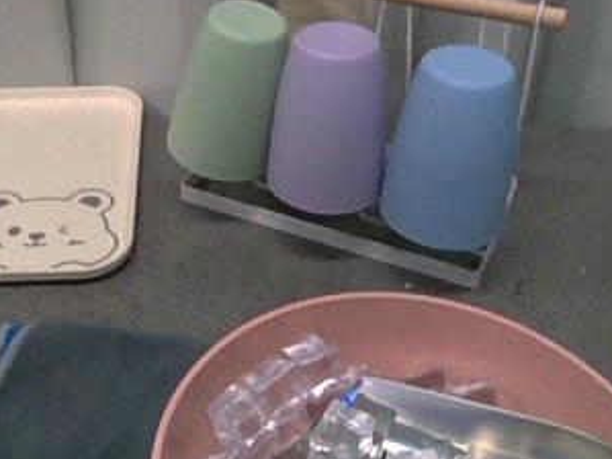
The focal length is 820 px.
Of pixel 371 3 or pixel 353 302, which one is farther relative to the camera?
pixel 371 3

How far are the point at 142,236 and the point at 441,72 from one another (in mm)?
250

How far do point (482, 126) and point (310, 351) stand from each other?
17.0 cm

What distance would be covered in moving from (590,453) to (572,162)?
16.87 inches

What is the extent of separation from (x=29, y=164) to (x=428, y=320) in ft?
1.268

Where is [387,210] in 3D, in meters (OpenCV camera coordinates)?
(0.050, -0.013, 0.520)

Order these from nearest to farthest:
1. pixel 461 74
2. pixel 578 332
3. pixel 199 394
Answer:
1. pixel 199 394
2. pixel 461 74
3. pixel 578 332

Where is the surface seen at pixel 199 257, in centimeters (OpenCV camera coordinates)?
(-7.6, 1.9, 57.5)

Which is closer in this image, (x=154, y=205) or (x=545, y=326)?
(x=545, y=326)

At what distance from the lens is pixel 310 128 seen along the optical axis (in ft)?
1.643

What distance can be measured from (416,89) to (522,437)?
0.215 metres

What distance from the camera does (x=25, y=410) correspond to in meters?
0.432

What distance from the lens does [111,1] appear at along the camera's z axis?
0.680 metres

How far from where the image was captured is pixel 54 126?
0.698 m

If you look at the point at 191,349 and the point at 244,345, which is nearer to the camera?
the point at 244,345

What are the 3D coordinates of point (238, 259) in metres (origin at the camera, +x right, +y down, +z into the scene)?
(-0.048, 0.020, 0.578)

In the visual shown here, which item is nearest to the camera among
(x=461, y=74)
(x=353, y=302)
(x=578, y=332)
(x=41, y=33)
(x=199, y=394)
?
(x=199, y=394)

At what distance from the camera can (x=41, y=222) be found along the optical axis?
1.921 feet

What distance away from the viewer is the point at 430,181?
1.603 feet

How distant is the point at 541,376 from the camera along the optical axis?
1.244 feet

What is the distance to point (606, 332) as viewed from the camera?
541 mm

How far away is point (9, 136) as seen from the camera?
681 millimetres

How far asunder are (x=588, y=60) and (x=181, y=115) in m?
0.407
